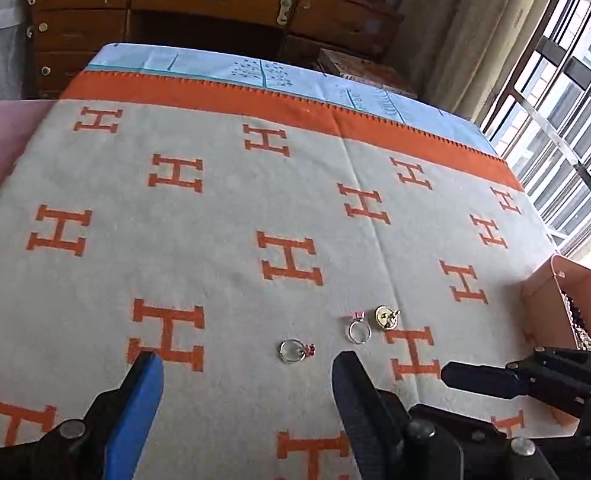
Operator: I'd like the distance from the camera to the brooch at pixel (386,317). (Unit: meters) Return JSON.
Robot: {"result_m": 0.263}
Operator: Depth estimate for the pink tray at pixel (555,294), please. (Unit: meters) Return JSON.
Robot: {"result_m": 0.293}
Operator: ok so the spot at (376,239) and the wooden dresser at pixel (211,4), which one is further away from the camera in this shot
Return JSON.
Robot: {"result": "wooden dresser at pixel (211,4)"}
Operator: Guess how far the spot at (99,372) is from the lens. (Unit: meters) Return JSON.
Robot: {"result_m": 0.177}
Operator: Distance from camera: which is greater, the spot at (447,59) or the spot at (83,312)? Return JSON.
Robot: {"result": "spot at (447,59)"}
Operator: Let me know the depth of the spot at (508,53). (Unit: meters) Return JSON.
Robot: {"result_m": 0.629}
